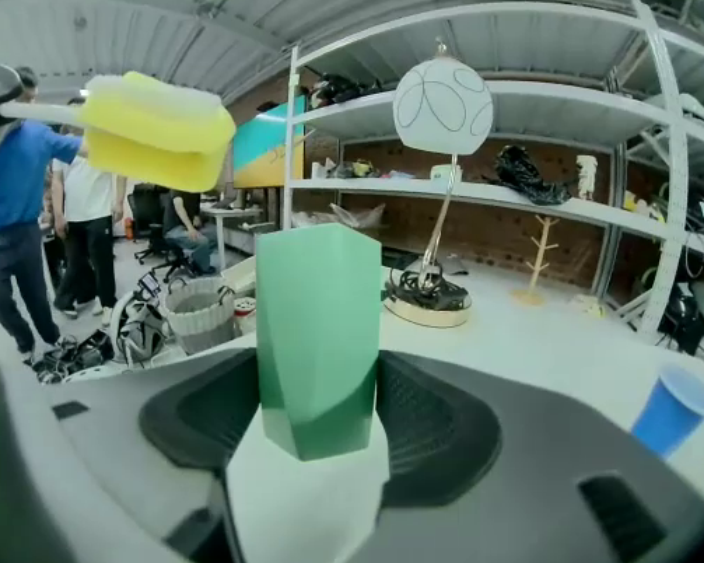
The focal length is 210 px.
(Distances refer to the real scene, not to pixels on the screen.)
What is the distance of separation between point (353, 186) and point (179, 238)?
78.75 inches

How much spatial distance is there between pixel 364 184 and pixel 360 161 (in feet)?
0.697

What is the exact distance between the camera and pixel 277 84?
1.843 metres

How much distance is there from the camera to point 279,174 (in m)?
1.581

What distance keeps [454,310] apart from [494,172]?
4.480 ft

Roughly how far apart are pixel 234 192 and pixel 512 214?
2889 mm

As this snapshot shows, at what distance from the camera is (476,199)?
4.041ft

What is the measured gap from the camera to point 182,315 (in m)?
0.816

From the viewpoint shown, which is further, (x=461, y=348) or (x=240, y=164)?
(x=240, y=164)

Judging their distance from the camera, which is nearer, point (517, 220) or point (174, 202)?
point (517, 220)

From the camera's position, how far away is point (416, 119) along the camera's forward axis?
207 millimetres

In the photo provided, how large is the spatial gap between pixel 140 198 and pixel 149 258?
971 millimetres

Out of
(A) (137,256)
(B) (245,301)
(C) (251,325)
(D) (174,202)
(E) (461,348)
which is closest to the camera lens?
(E) (461,348)

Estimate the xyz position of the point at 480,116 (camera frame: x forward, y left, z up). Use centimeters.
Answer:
(18.6, -15.8, 18.2)

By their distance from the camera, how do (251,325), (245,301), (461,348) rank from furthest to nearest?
(245,301) → (251,325) → (461,348)

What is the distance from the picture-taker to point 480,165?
1.189m

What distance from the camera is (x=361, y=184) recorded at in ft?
3.295

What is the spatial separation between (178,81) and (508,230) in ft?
16.264

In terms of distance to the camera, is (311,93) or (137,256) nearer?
(311,93)

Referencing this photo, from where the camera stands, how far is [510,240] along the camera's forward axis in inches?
49.10

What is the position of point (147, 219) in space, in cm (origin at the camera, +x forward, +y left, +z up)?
(226.3, 312.6, 86.8)

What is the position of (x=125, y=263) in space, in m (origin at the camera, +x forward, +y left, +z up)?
(2.069, 3.301, 0.130)

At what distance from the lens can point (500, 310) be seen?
1.210 ft
